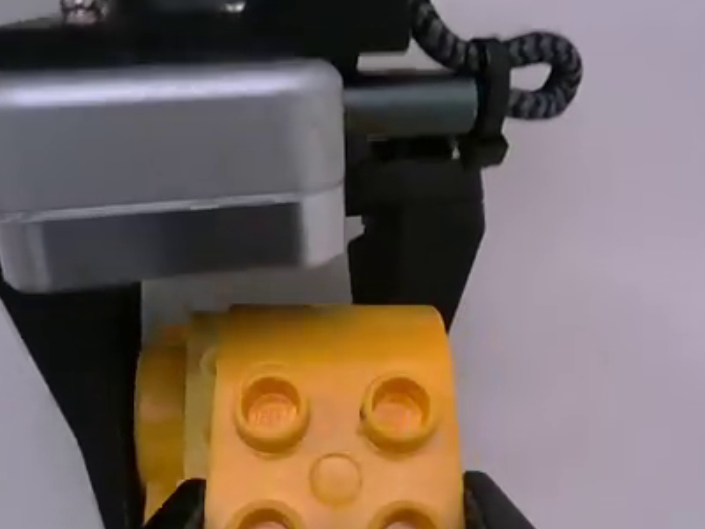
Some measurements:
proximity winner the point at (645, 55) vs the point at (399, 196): the point at (399, 196)
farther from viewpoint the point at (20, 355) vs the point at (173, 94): the point at (20, 355)
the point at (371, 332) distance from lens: 10 centimetres
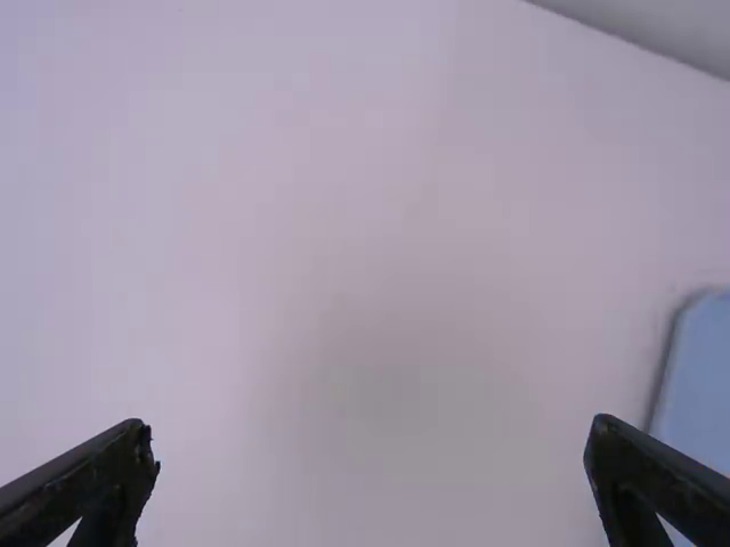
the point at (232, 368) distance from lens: 24 centimetres
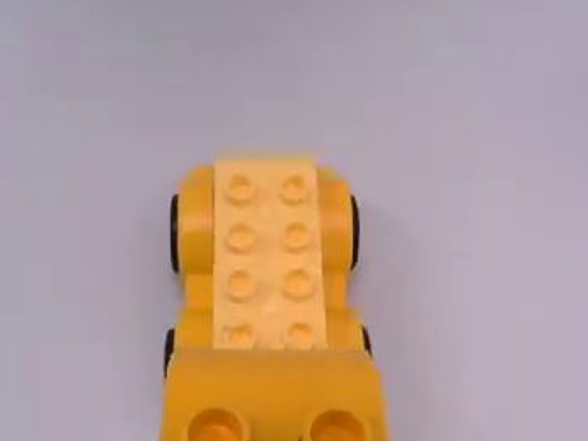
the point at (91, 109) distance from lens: 26 centimetres
